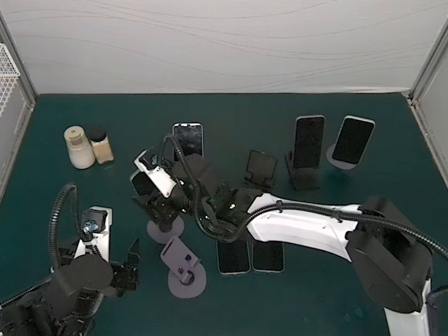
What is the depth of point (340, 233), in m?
0.526
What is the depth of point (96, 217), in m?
0.601
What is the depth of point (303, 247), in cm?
59.9
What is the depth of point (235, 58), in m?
1.171
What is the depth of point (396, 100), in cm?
125.6
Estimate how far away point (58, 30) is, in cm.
108.8
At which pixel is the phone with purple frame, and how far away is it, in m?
(305, 125), 0.974 m
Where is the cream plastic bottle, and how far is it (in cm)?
(82, 156), 105.3 cm
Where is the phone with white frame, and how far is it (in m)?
(353, 139), 0.964 m
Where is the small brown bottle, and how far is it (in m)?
(100, 141), 1.015 m
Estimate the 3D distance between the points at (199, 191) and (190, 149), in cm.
30.5
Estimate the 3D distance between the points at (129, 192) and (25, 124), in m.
0.576
